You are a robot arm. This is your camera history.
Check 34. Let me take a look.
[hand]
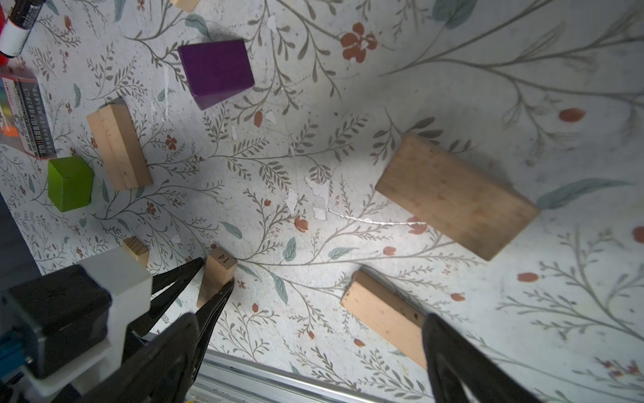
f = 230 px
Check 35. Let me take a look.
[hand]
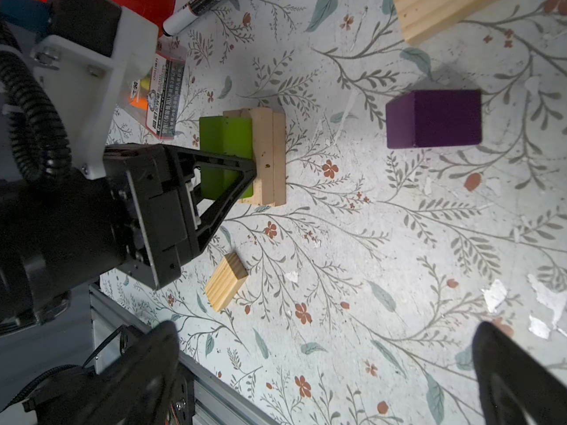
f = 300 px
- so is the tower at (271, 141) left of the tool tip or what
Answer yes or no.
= yes
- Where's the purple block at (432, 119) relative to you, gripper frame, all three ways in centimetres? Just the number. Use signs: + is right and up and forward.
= [+6.1, +3.7, +9.4]
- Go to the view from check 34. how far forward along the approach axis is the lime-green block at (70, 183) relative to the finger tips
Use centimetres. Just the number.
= 18.9
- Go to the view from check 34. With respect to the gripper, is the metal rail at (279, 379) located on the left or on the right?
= left
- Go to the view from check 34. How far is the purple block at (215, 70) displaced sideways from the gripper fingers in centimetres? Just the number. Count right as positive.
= -6.0
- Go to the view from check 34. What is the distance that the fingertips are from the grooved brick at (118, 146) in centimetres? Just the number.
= 24.7
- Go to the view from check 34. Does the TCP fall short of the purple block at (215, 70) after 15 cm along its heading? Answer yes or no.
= no
